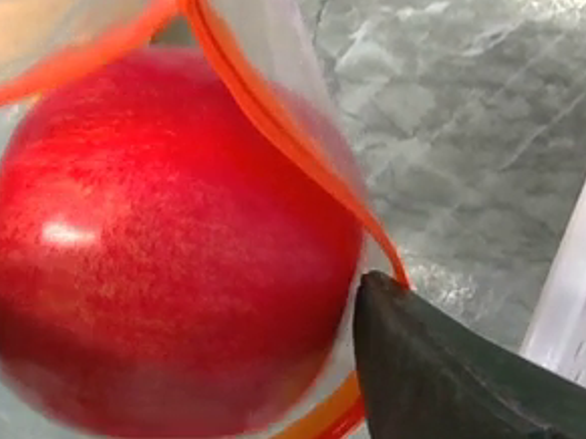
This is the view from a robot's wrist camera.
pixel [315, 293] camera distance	134 mm.
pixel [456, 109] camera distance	290 mm.
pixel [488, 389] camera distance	92 mm.
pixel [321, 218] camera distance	135 mm.
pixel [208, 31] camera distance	137 mm.
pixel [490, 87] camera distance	285 mm.
